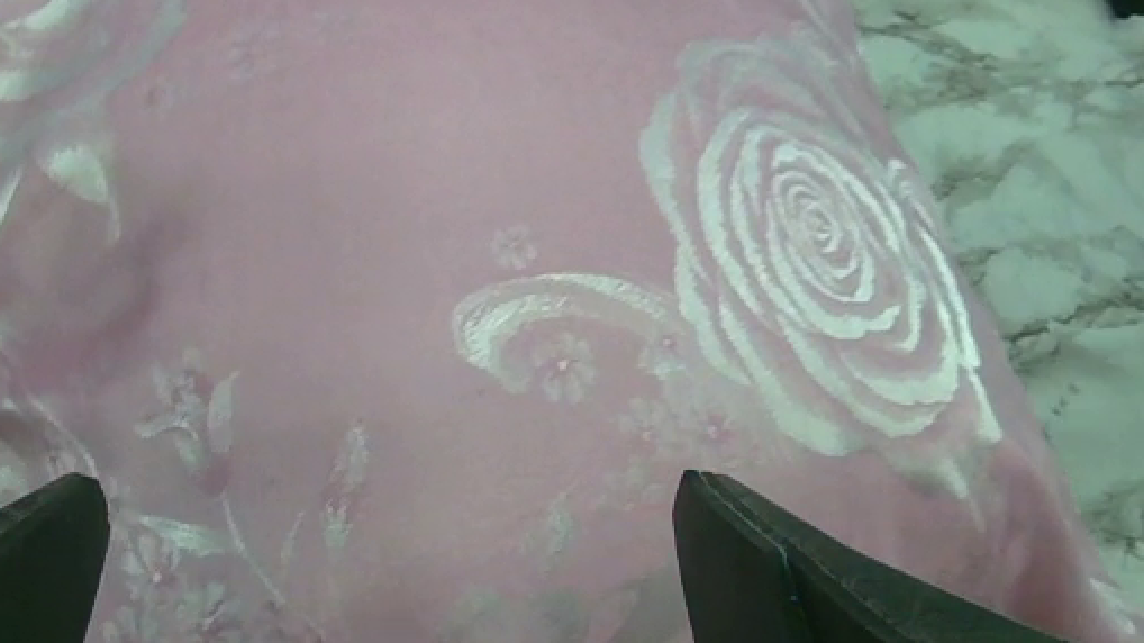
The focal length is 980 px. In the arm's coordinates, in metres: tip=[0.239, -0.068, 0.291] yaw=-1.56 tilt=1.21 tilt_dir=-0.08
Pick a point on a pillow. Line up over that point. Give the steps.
Pillow: at (403, 214)
Where the gripper would land: (338, 554)
Error right in the image ≈ 0.011 m
Error up in the image ≈ 0.076 m
Image right, in the arm's axes = (cos(yaw), sin(yaw)) = (cos(-1.56), sin(-1.56)) = (0.011, -1.000)
Image up, in the arm's axes = (-sin(yaw), cos(yaw)) = (1.000, 0.011)
Move = error right · image right + error up · image up = 0.011 · (0.011, -1.000) + 0.076 · (1.000, 0.011) = (0.076, -0.010) m
Target = tip + move = (0.239, -0.068) + (0.076, -0.010) = (0.315, -0.078) m
Distance to move = √(0.076² + (-0.010)²) = 0.077 m
Lined up before the move (within 0.02 m)? 0.077 ≥ 0.02, so no
